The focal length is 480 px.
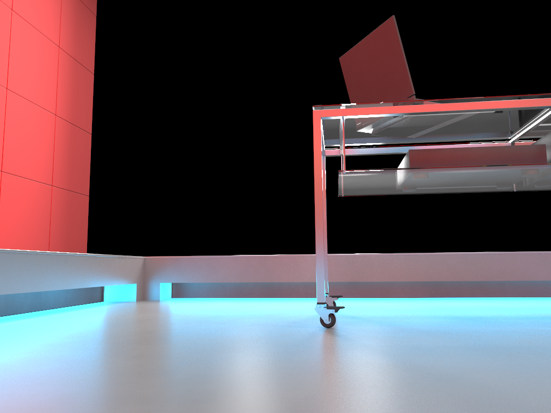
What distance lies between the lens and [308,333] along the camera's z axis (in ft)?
4.30

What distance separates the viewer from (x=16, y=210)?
289cm

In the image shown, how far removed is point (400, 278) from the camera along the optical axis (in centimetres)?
260

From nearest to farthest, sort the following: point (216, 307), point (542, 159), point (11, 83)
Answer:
1. point (542, 159)
2. point (216, 307)
3. point (11, 83)

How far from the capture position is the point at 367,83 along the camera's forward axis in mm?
1703

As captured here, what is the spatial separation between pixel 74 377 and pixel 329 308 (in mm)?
791

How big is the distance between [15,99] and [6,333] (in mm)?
2011

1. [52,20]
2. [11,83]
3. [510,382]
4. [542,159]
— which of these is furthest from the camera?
[52,20]

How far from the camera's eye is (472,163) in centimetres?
158

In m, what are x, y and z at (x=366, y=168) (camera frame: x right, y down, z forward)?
(0.67, -0.28, 3.49)

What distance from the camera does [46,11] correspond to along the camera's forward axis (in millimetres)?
3247

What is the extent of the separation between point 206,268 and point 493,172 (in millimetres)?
1699

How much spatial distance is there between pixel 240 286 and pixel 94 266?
95 centimetres

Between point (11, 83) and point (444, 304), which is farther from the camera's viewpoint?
point (11, 83)

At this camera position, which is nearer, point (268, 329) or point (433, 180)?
point (268, 329)

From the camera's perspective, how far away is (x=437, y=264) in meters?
2.58

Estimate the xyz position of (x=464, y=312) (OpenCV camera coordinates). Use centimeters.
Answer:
(74, 42, 188)

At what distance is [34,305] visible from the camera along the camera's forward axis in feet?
6.86

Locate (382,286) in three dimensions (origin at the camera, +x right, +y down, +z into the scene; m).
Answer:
(0.63, 0.47, 2.79)

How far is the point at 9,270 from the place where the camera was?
164 centimetres

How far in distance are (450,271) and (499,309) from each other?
595 millimetres

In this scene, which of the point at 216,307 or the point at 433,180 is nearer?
the point at 433,180

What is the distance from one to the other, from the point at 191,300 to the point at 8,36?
192 cm
